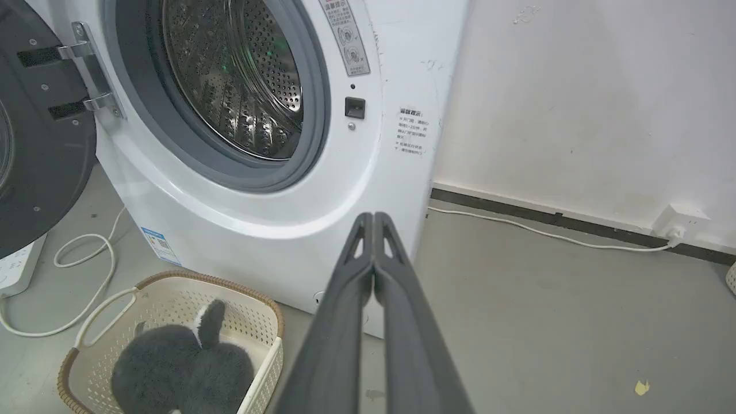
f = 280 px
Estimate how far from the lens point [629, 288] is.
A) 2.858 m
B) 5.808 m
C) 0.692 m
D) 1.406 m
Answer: C) 0.692 m
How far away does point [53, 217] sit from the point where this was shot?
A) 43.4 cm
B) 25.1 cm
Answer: A) 43.4 cm
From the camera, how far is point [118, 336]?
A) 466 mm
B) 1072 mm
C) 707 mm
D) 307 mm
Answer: A) 466 mm
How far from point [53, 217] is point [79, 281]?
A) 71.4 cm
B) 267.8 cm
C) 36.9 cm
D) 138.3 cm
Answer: C) 36.9 cm
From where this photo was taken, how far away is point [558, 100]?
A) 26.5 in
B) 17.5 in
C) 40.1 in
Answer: A) 26.5 in
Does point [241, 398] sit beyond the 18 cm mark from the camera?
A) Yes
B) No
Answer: A) Yes
